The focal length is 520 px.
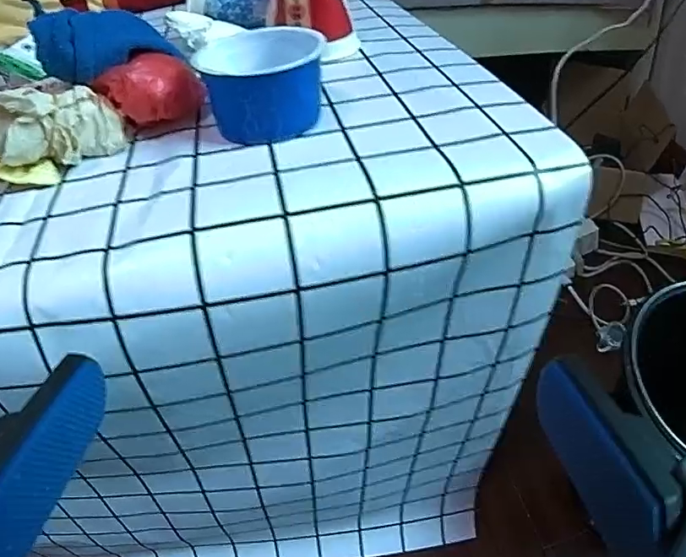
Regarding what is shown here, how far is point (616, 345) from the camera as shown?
689 millimetres

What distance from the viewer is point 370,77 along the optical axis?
36.3cm

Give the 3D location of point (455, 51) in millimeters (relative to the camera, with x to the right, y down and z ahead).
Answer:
(97, -189, 397)

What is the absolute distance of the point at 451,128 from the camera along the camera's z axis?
0.978ft

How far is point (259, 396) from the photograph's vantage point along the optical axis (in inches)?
12.27

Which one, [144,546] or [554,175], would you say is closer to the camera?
[554,175]

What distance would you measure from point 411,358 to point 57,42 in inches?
12.01

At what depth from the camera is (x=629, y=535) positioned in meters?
0.071

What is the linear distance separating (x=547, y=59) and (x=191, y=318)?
1026 millimetres

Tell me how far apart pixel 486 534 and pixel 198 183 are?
0.500 meters

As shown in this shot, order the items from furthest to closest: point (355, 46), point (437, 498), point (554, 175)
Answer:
point (437, 498), point (355, 46), point (554, 175)

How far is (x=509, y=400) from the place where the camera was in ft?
1.326

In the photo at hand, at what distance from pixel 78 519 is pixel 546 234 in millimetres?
462

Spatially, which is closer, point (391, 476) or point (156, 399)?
point (156, 399)

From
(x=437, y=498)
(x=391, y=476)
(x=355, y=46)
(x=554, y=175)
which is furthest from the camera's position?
(x=437, y=498)

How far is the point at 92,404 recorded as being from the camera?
10.4 centimetres

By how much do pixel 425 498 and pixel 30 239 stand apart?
1.477ft

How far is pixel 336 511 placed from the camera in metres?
0.480

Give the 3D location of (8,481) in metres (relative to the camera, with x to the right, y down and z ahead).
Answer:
(-0.054, 0.036, 0.069)

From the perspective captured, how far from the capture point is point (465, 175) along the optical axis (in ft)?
0.860

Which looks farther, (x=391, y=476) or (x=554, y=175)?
(x=391, y=476)

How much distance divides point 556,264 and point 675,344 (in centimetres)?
33.5

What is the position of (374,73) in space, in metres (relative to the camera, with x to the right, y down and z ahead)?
(0.025, -0.154, 0.369)
